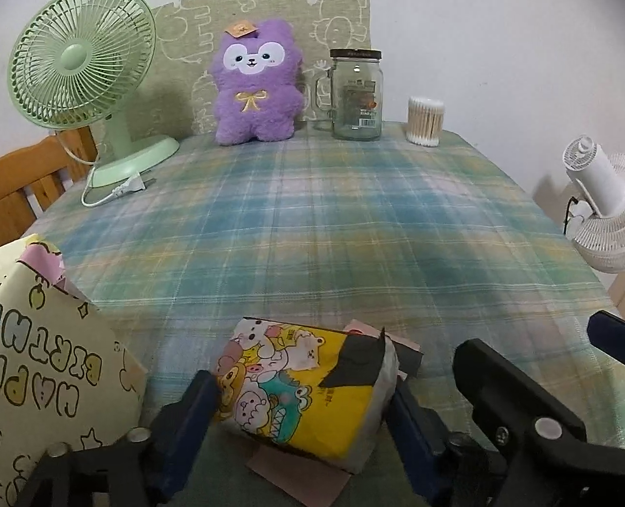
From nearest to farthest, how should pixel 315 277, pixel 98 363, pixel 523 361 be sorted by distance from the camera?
pixel 98 363
pixel 523 361
pixel 315 277

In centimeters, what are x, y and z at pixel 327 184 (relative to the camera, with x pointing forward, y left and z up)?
(29.8, -1.5, 7.0)

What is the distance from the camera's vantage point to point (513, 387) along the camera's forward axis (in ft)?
0.192

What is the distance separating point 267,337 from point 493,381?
88 millimetres

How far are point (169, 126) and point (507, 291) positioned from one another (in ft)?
1.920

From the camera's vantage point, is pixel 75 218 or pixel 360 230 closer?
pixel 360 230

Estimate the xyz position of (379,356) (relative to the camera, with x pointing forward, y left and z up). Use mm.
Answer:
(98, -24, -35)

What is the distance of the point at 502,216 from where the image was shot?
0.258 meters

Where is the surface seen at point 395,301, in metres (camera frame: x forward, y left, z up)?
(0.174, -0.050, -0.028)

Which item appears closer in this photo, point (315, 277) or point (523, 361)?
point (523, 361)

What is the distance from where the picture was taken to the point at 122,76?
283 millimetres

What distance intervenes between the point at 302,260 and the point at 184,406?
138 millimetres

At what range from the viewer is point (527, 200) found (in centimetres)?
29.5

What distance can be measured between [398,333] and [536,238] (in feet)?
0.650

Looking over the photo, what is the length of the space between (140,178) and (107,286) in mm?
185

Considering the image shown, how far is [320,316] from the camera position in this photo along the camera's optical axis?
167mm

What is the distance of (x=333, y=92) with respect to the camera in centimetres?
39.0

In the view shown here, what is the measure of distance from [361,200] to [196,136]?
0.387 metres

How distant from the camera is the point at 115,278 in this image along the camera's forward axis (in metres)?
0.201

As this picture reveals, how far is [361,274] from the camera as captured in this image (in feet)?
0.633

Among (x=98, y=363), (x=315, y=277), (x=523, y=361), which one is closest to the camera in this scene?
(x=98, y=363)

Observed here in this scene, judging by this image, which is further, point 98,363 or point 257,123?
point 257,123

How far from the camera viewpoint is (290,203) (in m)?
0.270
